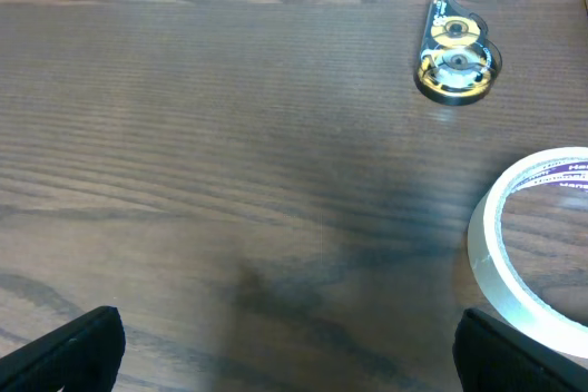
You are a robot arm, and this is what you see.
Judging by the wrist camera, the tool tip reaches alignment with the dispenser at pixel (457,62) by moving up.
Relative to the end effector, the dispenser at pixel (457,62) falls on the right.
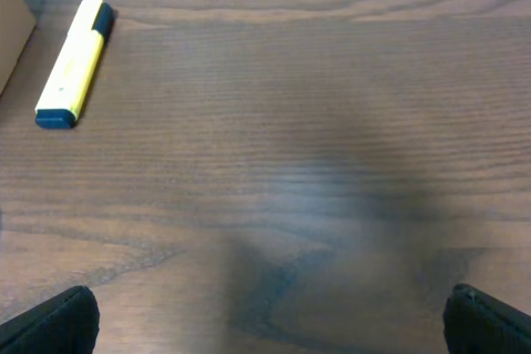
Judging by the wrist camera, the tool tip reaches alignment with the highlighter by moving up.
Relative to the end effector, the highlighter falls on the left.
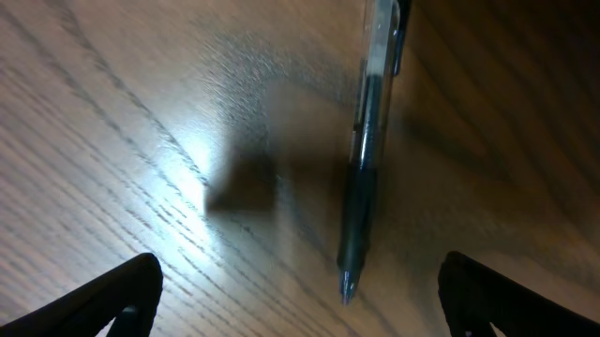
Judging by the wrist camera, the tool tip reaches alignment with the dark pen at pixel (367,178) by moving up.
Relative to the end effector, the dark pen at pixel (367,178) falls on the right.
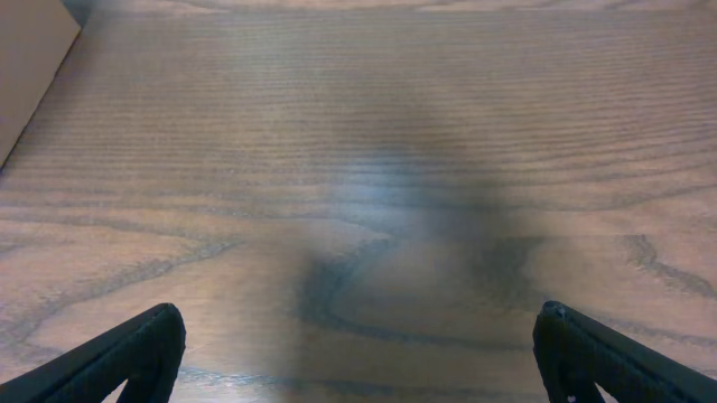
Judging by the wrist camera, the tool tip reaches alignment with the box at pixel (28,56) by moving up.
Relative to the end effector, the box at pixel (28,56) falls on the left.
